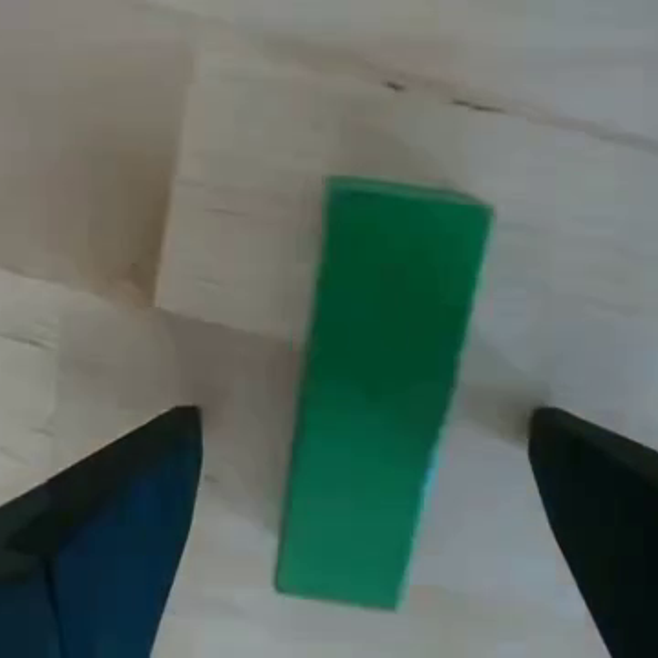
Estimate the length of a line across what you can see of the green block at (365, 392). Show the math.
Actual size ≈ 2.3 cm
Edge pixels: (301, 383), (451, 404)
Apparent size = √((451 − 301)² + (404 − 383)²) = 151 px
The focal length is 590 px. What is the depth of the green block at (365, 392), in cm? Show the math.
Depth = focal length × actual size / apparent size = 590 × 2.3 / 151 = 9.0 cm
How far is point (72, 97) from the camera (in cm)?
9.3
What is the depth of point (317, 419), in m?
0.092
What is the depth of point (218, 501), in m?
0.117
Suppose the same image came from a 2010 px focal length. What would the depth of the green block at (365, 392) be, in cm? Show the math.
Depth = focal length × actual size / apparent size = 2010 × 2.3 / 151 = 30.6 cm
